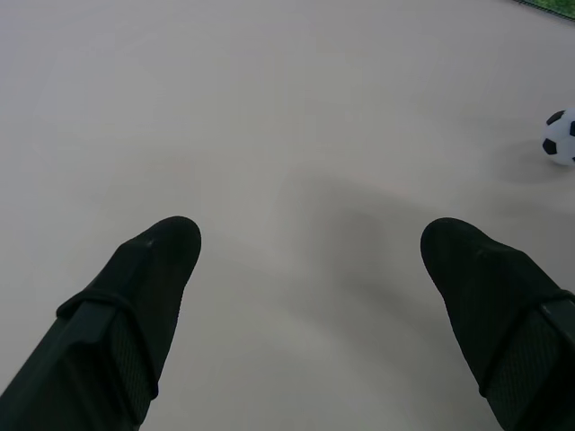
<question>Tell me the distance between the camera and point (x=324, y=290). Answer in centimetres.</question>
<answer>That's 12.8 cm.</answer>
<question>What depth would a depth sensor at the camera report for point (x=562, y=138) (centimetres)?</question>
<answer>About 13.7 cm from the camera.</answer>
<question>Pick the nearer of point (x=88, y=299) and point (x=447, y=224).</question>
<answer>Pretty sure it's point (x=88, y=299).</answer>
<question>How much farther into the scene does point (x=544, y=131) lie than point (x=466, y=294) (centimetres)?</question>
<answer>by 6.3 cm</answer>
<question>Estimate how far from the lens point (x=472, y=236) is. Answer in centimetres.</question>
<answer>Around 8.3 cm.</answer>
